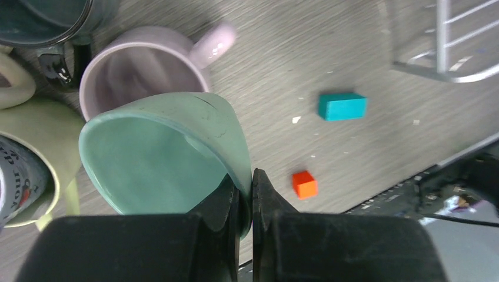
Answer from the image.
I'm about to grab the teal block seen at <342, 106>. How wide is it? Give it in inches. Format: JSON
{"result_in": 1.4}

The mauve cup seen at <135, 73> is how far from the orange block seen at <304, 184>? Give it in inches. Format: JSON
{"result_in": 9.3}

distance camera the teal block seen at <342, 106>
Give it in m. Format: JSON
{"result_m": 0.292}

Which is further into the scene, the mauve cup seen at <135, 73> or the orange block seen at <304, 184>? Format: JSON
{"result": "orange block"}

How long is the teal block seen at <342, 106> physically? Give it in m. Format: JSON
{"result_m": 0.057}

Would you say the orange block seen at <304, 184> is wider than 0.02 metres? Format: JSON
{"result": true}

